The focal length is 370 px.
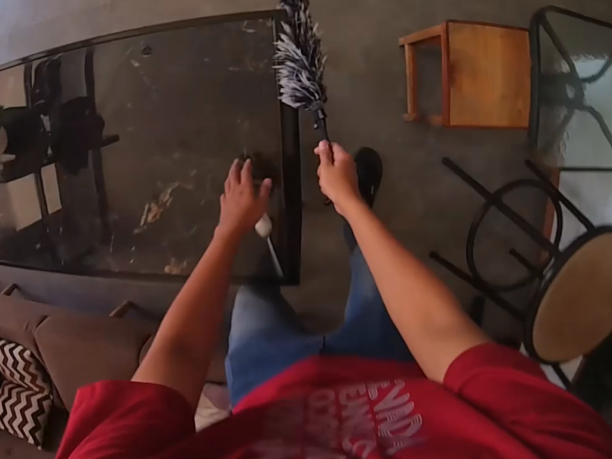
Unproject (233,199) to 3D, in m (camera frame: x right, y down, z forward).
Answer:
(-0.134, -0.056, 0.676)

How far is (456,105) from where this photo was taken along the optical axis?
32.01 inches

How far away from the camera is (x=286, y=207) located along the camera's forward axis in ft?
2.785

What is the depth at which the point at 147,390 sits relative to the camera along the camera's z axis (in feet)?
1.054

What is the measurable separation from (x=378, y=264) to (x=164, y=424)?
0.356 m

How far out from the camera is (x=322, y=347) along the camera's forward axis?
64.2 cm

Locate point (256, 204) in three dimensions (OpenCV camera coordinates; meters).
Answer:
(-0.091, -0.045, 0.679)

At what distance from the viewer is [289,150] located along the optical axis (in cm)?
79.0

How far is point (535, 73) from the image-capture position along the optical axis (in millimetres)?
737

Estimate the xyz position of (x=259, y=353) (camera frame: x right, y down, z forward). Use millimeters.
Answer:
(-82, 235, 662)

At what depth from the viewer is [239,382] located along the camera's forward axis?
619mm

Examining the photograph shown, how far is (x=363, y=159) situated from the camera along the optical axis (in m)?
1.235

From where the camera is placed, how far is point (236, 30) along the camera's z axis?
68.7 cm
